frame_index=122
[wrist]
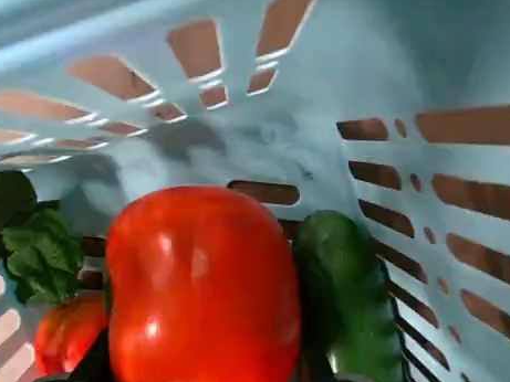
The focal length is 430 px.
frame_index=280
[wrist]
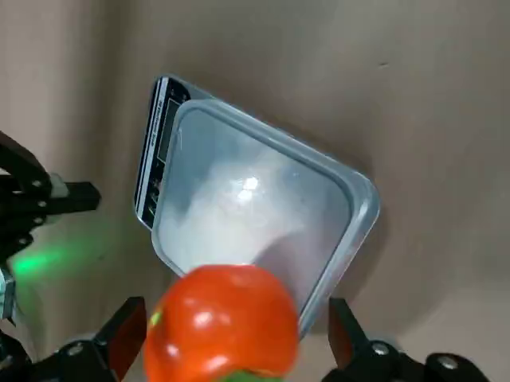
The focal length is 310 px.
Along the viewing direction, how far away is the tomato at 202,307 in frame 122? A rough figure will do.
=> roughly 13 cm
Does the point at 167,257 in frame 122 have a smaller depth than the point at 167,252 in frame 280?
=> yes
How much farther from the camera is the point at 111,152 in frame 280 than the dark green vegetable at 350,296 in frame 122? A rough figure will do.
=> 19 cm
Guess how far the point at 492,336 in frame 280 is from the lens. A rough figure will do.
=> roughly 17 cm
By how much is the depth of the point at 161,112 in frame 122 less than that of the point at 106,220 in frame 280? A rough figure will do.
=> 25 cm
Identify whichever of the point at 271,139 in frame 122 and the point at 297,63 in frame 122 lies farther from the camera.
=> the point at 271,139 in frame 122
